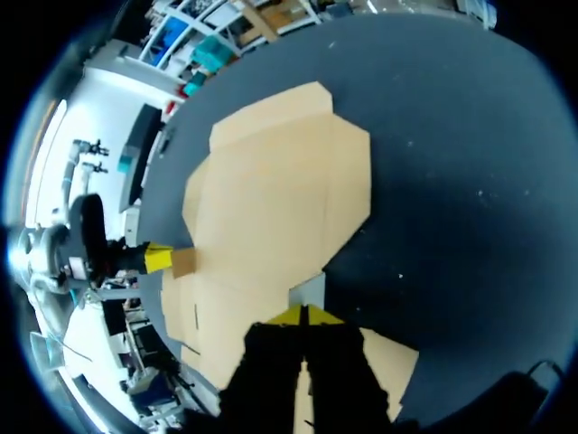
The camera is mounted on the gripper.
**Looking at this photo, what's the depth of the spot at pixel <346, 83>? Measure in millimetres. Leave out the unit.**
143

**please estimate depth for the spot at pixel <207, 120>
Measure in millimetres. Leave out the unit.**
275

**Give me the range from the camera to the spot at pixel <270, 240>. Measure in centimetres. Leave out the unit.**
16.7

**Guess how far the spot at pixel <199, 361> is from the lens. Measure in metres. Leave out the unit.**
0.222

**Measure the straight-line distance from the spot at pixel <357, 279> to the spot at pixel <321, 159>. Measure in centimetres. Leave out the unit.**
9.9

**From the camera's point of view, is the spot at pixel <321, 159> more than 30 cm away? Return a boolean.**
False

